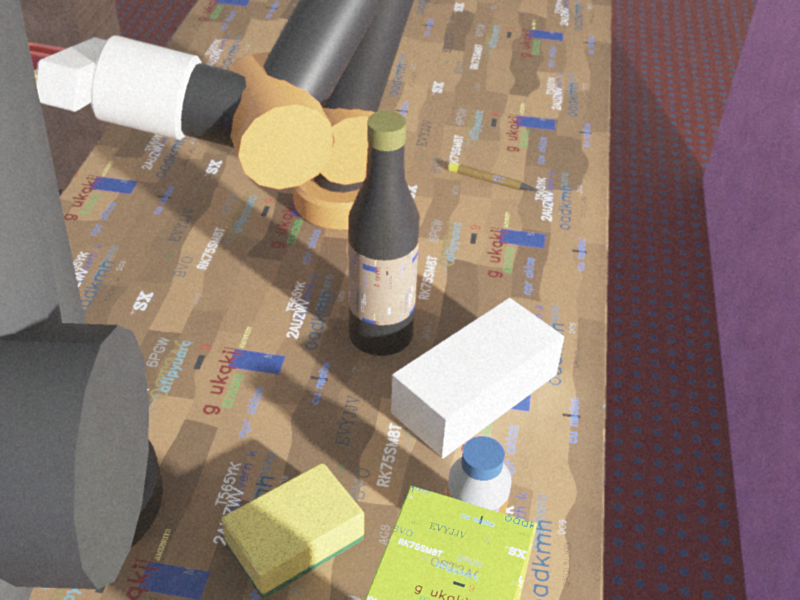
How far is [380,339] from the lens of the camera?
0.863 metres

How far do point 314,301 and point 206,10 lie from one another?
61.5cm

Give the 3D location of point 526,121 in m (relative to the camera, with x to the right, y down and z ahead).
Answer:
(0.153, -0.216, 1.168)

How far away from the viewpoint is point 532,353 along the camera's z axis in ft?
2.677

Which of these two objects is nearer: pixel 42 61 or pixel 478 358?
pixel 42 61

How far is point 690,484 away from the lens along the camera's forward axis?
5.534 ft

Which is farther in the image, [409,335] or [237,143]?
[409,335]

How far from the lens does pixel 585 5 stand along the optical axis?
4.579ft

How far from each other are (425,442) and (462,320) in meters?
0.153

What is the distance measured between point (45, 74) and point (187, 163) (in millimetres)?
352

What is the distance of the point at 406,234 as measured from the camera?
78.8cm

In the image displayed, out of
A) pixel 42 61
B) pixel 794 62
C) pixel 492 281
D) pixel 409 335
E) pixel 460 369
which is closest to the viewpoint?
pixel 42 61

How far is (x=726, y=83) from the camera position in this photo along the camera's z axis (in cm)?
268.5

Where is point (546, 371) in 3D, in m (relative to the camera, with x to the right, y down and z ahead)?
(0.129, 0.063, 0.848)

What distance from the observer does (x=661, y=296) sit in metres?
2.038

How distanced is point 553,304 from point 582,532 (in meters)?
0.257

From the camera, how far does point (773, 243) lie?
165.7cm

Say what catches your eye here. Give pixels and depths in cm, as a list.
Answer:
- box [475, 376]: 79.5 cm
- pen [490, 177]: 106.8 cm
